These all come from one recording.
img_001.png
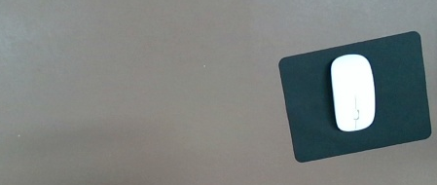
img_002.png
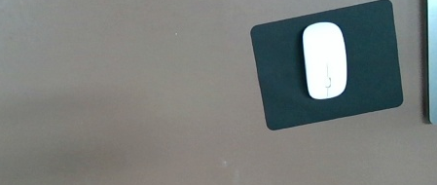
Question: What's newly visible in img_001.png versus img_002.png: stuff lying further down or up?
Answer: up

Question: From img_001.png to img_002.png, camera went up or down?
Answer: down

